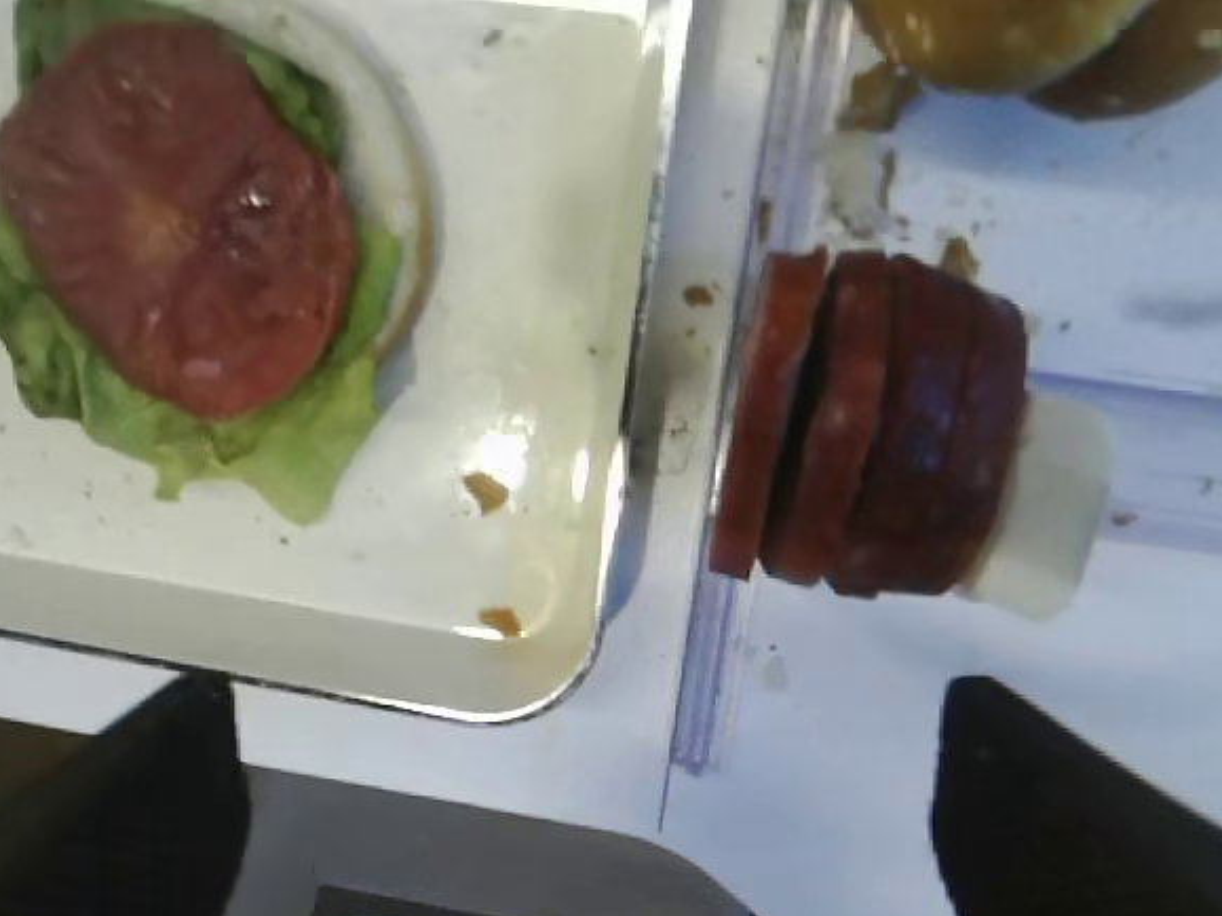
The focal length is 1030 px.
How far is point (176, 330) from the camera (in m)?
0.212
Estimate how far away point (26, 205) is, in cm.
21.3
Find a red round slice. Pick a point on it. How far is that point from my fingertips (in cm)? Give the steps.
Where the fingertips would meet: pixel (588, 755), depth ~ 11.9 cm
Red round slice: pixel (188, 233), depth ~ 21.1 cm
Ahead = object depth - fingertip depth = 21.1 - 11.9 = 9.2 cm
Right of the fingertips ~ -8.1 cm
Down from the fingertips ~ -8.1 cm
Straight-line distance = sqrt(ahead**2 + right**2 + down**2) = sqrt(9.2**2 + (-8.1)**2 + (-8.1)**2) = 14.7 cm
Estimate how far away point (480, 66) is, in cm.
22.4
